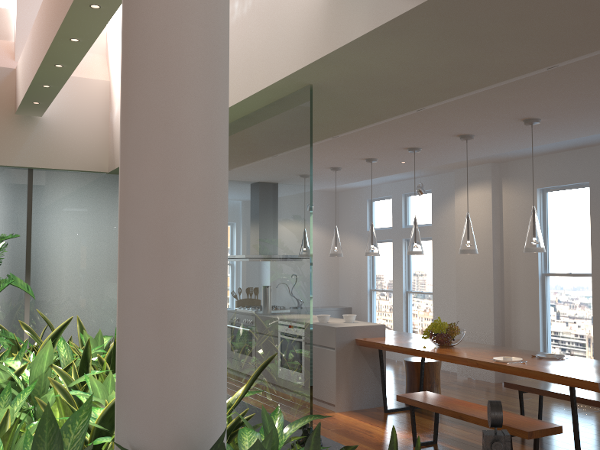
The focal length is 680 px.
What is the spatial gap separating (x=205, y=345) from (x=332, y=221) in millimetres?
9804

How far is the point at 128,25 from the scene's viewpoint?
2.04 meters

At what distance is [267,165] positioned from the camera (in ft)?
11.3

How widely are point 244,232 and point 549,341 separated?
17.2 ft

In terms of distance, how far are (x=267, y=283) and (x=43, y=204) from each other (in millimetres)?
3255

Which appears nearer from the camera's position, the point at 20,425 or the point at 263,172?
the point at 20,425

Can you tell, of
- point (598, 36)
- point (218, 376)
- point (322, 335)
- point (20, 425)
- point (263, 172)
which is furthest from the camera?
point (322, 335)

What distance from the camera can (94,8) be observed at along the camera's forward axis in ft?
11.1

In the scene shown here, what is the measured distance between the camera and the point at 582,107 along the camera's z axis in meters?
4.56

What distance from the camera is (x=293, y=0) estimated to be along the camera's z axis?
2.91m

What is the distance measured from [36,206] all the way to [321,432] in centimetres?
312

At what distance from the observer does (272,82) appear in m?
3.08

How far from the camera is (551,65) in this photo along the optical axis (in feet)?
8.98

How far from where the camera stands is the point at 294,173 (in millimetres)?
3180

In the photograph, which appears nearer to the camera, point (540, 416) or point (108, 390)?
point (108, 390)

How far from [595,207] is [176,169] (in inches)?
243

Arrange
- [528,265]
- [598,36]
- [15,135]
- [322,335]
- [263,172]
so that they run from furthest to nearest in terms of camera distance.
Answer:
[528,265], [322,335], [15,135], [263,172], [598,36]

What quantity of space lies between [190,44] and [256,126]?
1601mm

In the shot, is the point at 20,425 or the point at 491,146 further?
the point at 491,146

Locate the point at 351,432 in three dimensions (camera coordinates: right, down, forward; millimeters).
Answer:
(443, 1793, 5836)

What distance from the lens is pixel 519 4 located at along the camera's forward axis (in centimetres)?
210

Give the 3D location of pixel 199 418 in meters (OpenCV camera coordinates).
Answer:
(-0.29, 0.55, 1.95)

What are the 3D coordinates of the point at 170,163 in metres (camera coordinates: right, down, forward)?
(-0.37, -0.18, 1.96)
